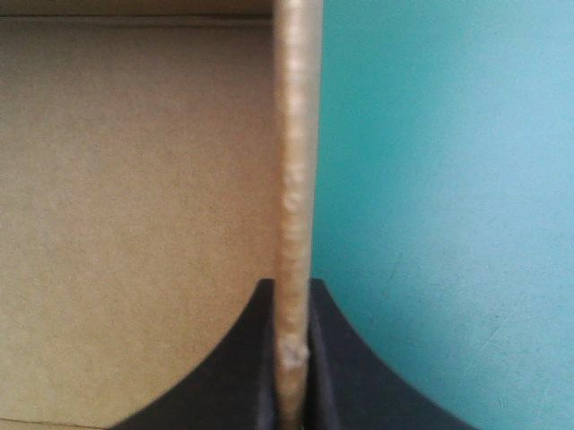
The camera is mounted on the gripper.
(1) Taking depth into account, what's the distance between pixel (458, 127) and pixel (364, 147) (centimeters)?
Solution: My estimate is 8.3 centimeters.
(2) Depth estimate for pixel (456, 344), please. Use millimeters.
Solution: Depth: 325 millimeters.
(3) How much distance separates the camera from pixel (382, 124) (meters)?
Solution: Estimated at 0.422 meters.
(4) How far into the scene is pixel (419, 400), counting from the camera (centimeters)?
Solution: Depth: 6.8 centimeters.
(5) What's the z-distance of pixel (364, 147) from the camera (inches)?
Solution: Depth: 16.5 inches.
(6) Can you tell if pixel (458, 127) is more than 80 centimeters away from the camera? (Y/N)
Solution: N.
